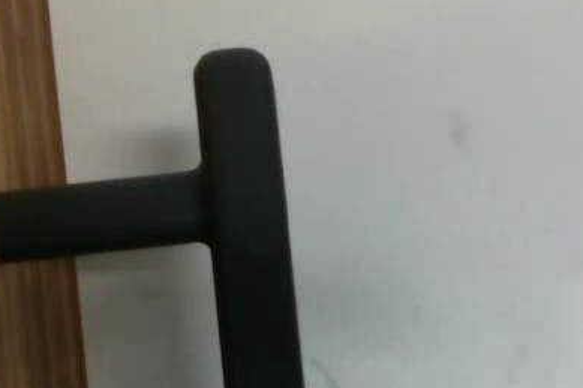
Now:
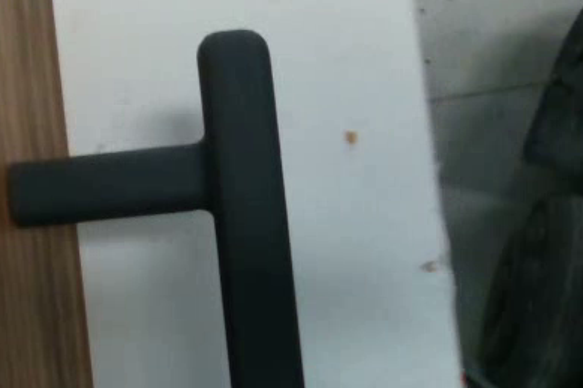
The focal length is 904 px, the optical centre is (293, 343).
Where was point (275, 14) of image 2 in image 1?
out of view
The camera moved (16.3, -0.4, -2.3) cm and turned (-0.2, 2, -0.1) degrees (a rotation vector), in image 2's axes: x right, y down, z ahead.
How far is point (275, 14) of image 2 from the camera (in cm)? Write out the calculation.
Same point in image 1: out of view, so can't triangulate
Depth by eye: about 24.1 cm
